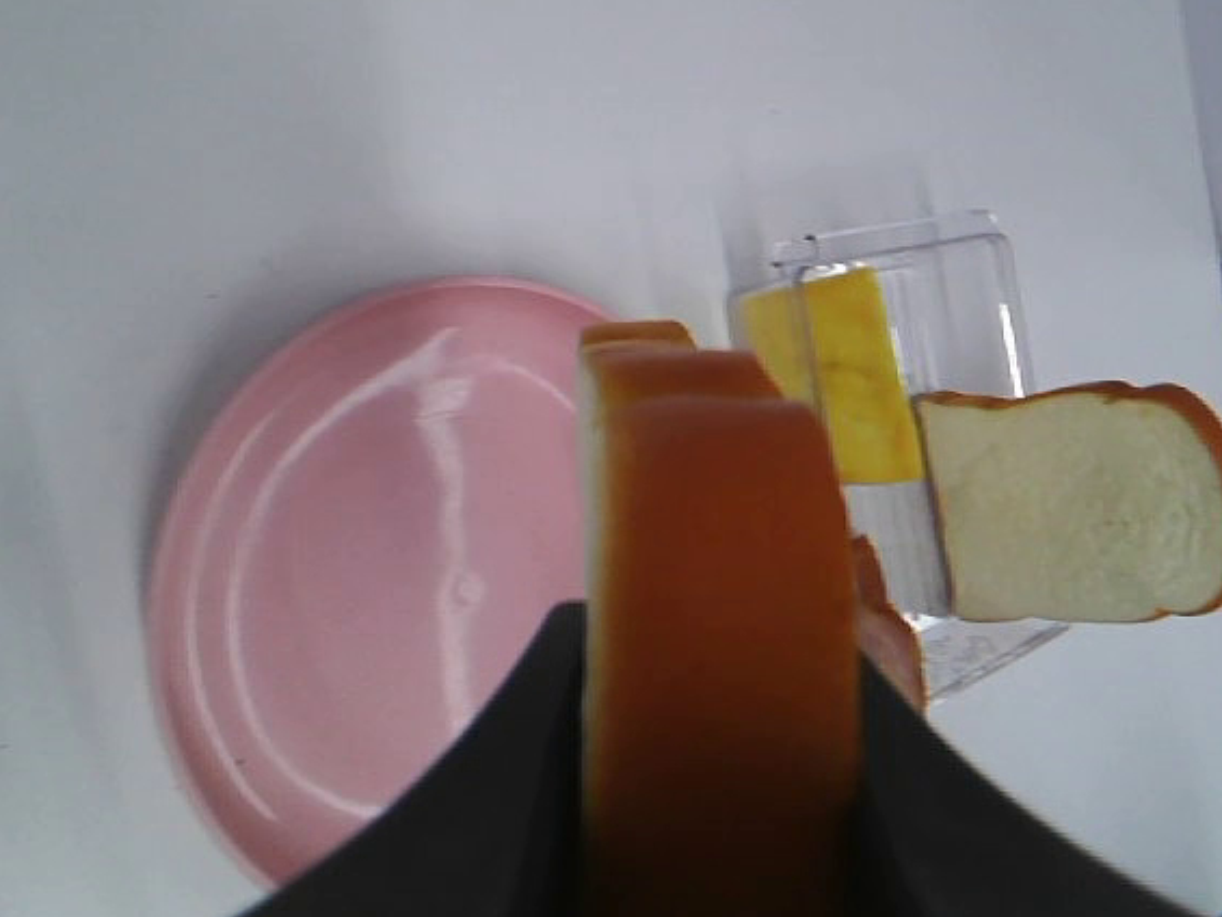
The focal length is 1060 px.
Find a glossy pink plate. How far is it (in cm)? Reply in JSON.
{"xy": [373, 528], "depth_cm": 35.0}
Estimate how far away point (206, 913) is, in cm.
31.8
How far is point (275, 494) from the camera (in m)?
0.329
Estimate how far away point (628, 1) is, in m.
0.429
